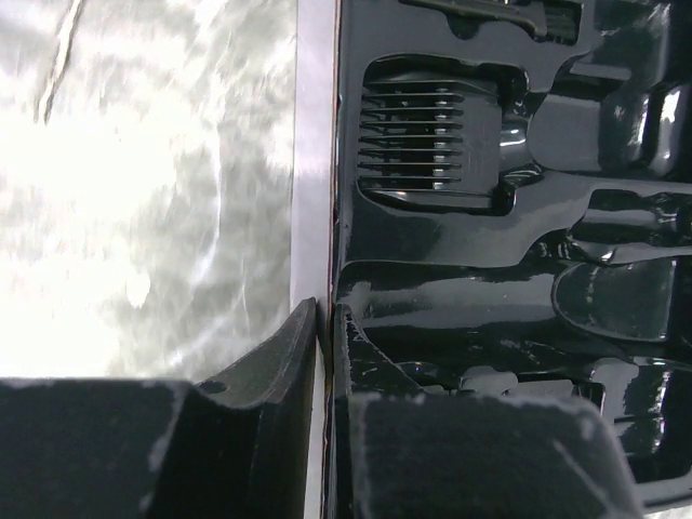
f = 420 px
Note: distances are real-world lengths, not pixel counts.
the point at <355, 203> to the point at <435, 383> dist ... 7 centimetres
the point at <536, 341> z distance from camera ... 17 centimetres
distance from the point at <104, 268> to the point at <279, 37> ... 12 centimetres
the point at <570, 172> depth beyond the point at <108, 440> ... 13 centimetres
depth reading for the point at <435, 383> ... 16 centimetres
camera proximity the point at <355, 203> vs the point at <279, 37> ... the point at <355, 203>
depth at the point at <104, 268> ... 16 centimetres
